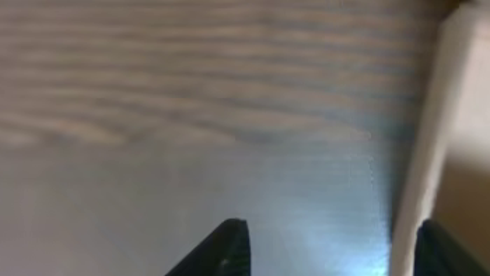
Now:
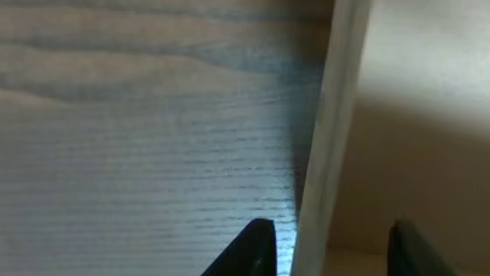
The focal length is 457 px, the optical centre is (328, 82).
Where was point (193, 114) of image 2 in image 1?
[327, 156]
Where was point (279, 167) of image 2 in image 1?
[380, 197]
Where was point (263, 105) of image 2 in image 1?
[373, 154]
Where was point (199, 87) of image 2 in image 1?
[332, 139]
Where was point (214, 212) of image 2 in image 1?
[334, 225]
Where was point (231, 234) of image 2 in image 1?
[344, 242]
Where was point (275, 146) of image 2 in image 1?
[379, 182]
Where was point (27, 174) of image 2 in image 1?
[215, 187]
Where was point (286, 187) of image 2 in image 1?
[384, 211]
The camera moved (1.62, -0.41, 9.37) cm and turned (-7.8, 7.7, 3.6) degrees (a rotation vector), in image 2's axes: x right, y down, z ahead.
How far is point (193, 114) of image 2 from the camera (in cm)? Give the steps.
Match in image 1: (327, 156)
Lens distortion: small
With the camera's turn undone = (327, 156) rotated by (7.8, -7.7, -3.6) degrees = (268, 95)
Disparity in x = 268 - 193 = 75 px
Pixels from centre = 268 - 328 = -60 px
Depth = (focal length * move right - pixels from centre * move ahead) / disparity = (457 * 1.62 - (-60) * 9.37) / 75 = (740.34 - (-562.2)) / 75 = 1302.54 / 75 = 17.4 cm
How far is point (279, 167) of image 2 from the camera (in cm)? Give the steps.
Match in image 1: (380, 197)
Lens distortion: small
With the camera's turn undone = (380, 197) rotated by (7.8, -7.7, -3.6) degrees = (323, 131)
Disparity in x = 323 - 279 = 44 px
Pixels from centre = 323 - 328 = -5 px
Depth = (focal length * move right - pixels from centre * move ahead) / disparity = (457 * 1.62 - (-5) * 9.37) / 44 = (740.34 - (-46.85)) / 44 = 787.19 / 44 = 17.9 cm
